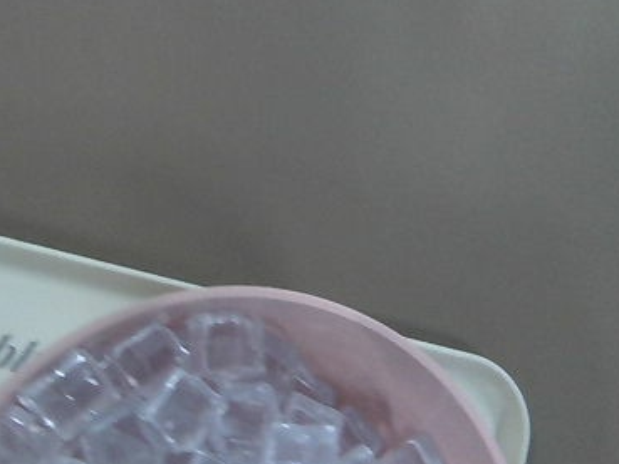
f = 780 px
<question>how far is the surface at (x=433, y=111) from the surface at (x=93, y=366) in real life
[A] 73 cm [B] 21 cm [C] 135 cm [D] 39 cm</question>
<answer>B</answer>
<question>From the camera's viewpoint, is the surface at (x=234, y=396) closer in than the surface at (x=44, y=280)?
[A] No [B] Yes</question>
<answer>B</answer>
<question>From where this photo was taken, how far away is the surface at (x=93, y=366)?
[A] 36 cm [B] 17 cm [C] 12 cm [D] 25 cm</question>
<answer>D</answer>
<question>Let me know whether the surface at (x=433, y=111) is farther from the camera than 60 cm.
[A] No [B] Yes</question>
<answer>A</answer>
